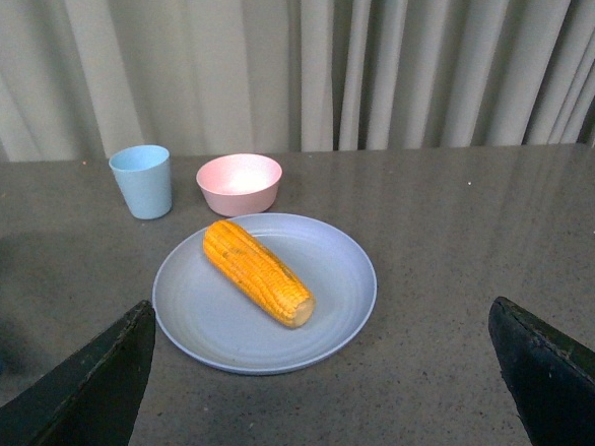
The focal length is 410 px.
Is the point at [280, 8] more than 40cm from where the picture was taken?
Yes.

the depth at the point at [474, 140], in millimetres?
772mm.

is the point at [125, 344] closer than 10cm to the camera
Yes.

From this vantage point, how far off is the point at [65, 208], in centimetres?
58.4cm.

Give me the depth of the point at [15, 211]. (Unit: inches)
22.8in.

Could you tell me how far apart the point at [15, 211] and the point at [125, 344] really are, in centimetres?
62.6cm.

